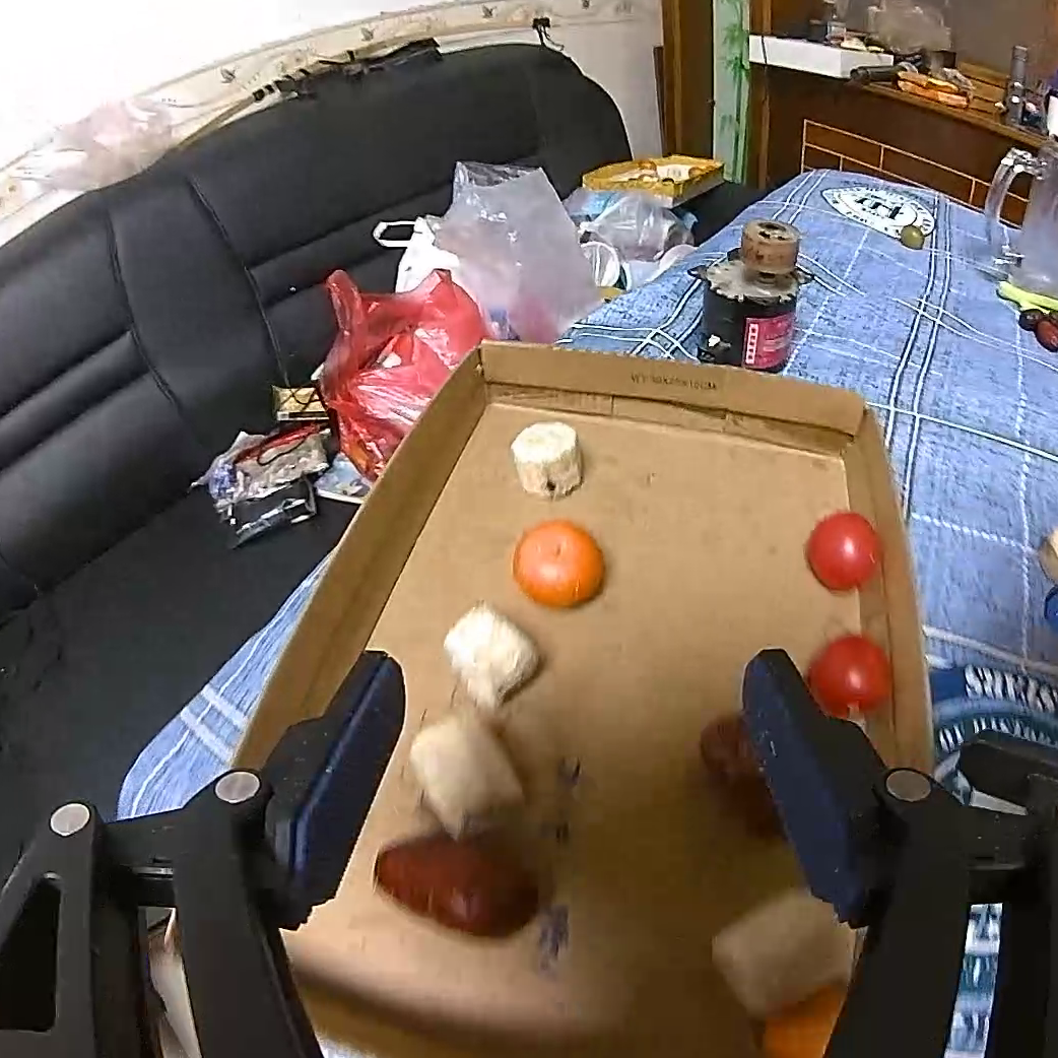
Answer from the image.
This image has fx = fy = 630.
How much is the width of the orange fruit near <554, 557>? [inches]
About 1.3 inches.
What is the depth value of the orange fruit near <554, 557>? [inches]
About 8.9 inches.
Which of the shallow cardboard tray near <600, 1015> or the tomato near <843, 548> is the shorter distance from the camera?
The shallow cardboard tray.
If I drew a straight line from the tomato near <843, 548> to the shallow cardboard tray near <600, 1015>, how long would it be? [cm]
About 19.3 centimetres.
